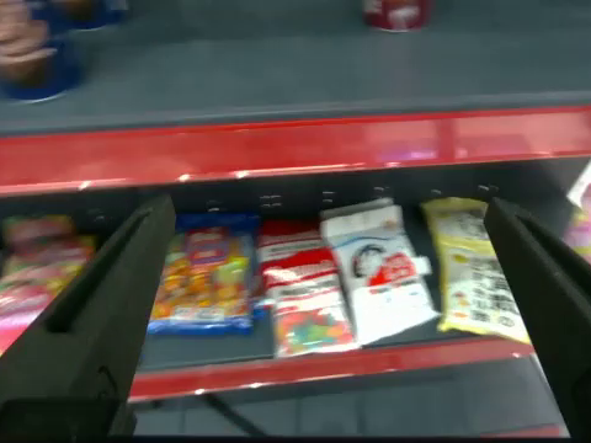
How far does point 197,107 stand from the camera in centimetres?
31.2

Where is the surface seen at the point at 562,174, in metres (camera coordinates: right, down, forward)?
(0.530, -0.094, 0.793)

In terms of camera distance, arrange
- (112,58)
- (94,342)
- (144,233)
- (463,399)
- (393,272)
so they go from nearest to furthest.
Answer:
(94,342), (144,233), (112,58), (393,272), (463,399)

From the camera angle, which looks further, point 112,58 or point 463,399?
point 463,399

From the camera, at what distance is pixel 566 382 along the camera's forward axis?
0.284ft

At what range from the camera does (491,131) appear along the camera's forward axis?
0.311 meters

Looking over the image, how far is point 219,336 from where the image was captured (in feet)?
2.016

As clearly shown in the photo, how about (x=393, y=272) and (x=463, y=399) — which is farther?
(x=463, y=399)

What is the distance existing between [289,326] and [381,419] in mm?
461

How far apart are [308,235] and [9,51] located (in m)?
0.523

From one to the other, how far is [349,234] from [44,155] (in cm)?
48.2

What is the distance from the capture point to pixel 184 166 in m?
0.304

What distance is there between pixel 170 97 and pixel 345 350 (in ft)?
1.446

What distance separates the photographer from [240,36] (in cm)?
40.8

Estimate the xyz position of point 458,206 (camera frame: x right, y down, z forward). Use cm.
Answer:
(31.9, -3.0, 78.4)

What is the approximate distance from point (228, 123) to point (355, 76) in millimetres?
119

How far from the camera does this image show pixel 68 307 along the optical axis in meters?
0.084

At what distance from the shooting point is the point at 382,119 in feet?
1.001

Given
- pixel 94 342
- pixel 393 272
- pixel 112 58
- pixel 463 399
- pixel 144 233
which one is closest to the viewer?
pixel 94 342

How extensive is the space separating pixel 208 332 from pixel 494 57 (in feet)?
1.675

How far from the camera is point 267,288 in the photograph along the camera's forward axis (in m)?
0.651

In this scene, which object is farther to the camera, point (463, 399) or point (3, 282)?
point (463, 399)

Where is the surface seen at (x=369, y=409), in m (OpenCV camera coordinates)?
(0.172, 0.434, 0.922)
